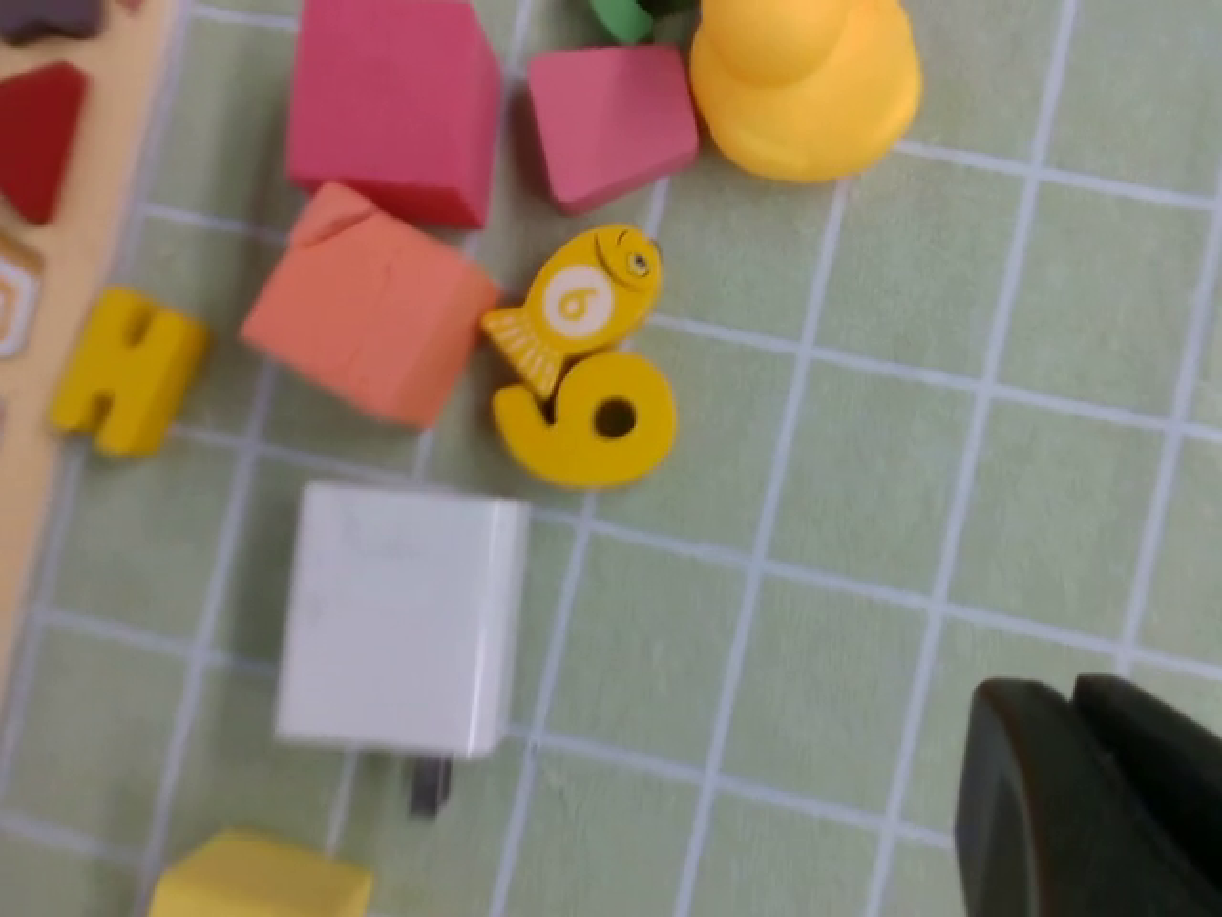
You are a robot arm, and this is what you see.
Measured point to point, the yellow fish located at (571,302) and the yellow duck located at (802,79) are 7 cm apart.
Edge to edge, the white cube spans 5 cm.
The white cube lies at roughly 24 cm from the camera.
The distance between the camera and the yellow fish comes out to 25 cm.
